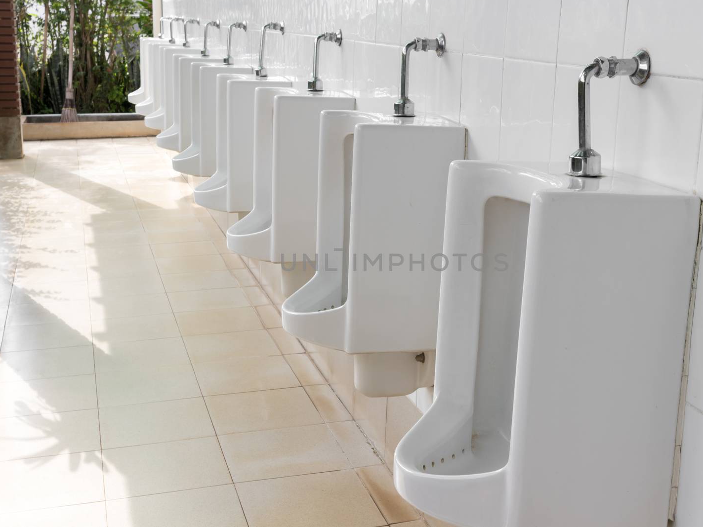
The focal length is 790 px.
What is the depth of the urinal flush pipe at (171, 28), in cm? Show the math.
Edges: (174, 16), (175, 44)
Actual span ≈ 19.7 cm
Apparent span = √((175 − 174)² + (44 − 16)²) = 28 px
Depth = focal length × actual span ÷ apparent span = 790 × 19.7 ÷ 28 = 555.8 cm
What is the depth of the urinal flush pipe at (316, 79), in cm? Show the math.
Edges: (330, 31), (319, 92)
Actual span ≈ 19.5 cm
Apparent span = √((330 − 319)² + (92 − 31)²) = 62 px
Depth = focal length × actual span ÷ apparent span = 790 × 19.5 ÷ 62 = 248.5 cm
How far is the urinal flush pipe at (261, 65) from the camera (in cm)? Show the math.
Edges: (274, 22), (265, 77)
Actual span ≈ 21.8 cm
Apparent span = √((274 − 265)² + (77 − 22)²) = 56 px
Depth = focal length × actual span ÷ apparent span = 790 × 21.8 ÷ 56 = 307.5 cm
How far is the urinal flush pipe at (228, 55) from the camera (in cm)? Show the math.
Edges: (239, 21), (230, 64)
Actual span ≈ 20.4 cm
Apparent span = √((239 − 230)² + (64 − 21)²) = 44 px
Depth = focal length × actual span ÷ apparent span = 790 × 20.4 ÷ 44 = 366.3 cm
